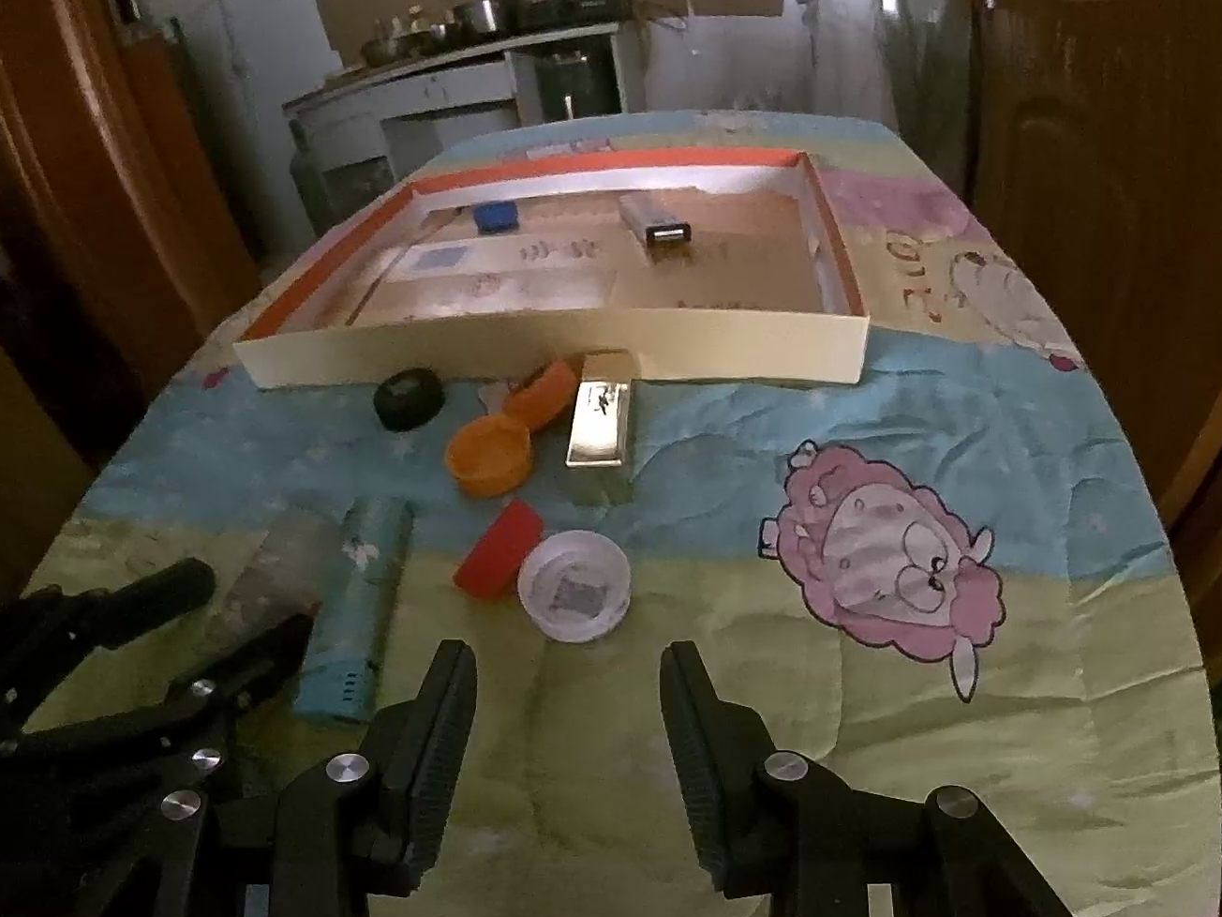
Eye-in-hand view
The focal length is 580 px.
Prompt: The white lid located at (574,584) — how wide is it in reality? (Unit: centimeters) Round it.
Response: 3 centimetres

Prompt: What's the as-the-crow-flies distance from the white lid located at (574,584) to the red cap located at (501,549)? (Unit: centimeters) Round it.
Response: 2 centimetres

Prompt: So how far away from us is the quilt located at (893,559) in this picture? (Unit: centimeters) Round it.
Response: 15 centimetres

